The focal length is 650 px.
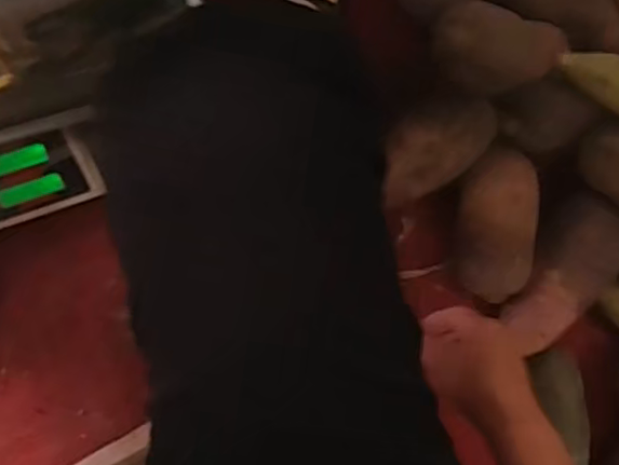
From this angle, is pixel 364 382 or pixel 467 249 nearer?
pixel 364 382

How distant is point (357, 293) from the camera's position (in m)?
0.39

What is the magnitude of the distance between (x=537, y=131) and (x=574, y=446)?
329 millimetres

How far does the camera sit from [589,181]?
0.64 meters

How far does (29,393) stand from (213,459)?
1.211 feet

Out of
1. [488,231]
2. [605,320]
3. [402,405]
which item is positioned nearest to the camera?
[402,405]

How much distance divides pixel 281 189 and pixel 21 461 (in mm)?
438

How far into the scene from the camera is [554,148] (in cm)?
64.1

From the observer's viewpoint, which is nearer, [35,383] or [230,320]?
[230,320]

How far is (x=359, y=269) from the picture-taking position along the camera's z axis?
0.39 metres

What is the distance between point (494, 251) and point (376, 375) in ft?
1.00

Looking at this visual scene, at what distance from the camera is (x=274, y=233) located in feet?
1.31

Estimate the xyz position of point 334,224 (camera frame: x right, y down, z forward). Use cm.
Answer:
(1.5, -0.5, 40.0)

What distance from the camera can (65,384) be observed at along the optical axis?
66.6cm

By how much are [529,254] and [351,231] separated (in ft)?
1.06

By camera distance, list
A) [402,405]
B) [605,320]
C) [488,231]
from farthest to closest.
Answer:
1. [605,320]
2. [488,231]
3. [402,405]

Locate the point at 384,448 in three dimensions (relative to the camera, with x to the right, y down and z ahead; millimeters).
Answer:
(42, 119, 371)

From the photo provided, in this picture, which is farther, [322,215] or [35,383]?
[35,383]

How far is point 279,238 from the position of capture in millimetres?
398

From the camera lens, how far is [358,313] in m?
0.39

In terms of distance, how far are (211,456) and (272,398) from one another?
44 millimetres

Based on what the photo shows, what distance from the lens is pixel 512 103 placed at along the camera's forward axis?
0.64 meters

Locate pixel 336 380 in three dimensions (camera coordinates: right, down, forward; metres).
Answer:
(0.016, 0.084, 0.381)
